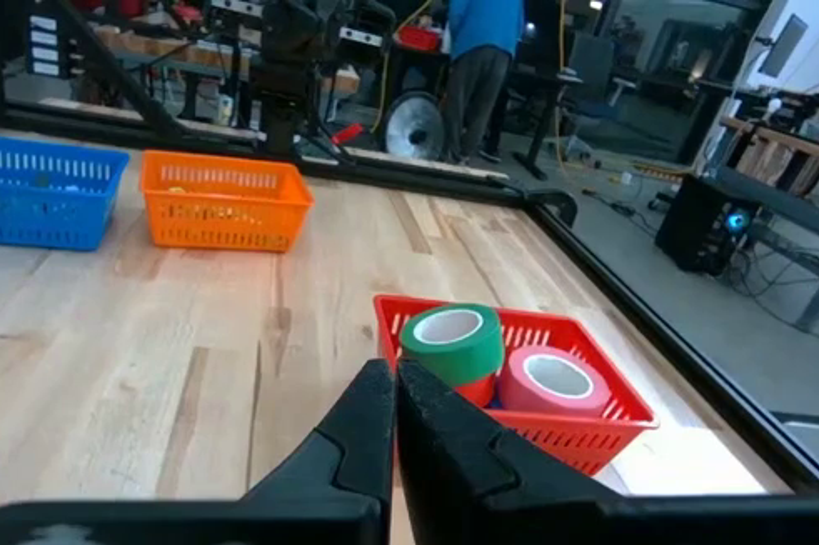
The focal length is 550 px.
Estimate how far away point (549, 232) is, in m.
0.713
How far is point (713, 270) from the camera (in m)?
3.070
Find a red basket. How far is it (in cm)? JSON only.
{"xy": [582, 440], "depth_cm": 30.3}
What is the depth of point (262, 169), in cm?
56.9
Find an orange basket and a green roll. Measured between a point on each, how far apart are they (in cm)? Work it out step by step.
Orange basket: pixel (224, 202), depth ≈ 46.6 cm
Green roll: pixel (452, 335), depth ≈ 34.0 cm
Difference across the image ≈ 20.2 cm
Depth difference = 46.6 − 34.0 = 12.6 cm
Straight-line distance = √(difference across the image² + depth difference²) = √(20.2² + 12.6²) = 23.8 cm
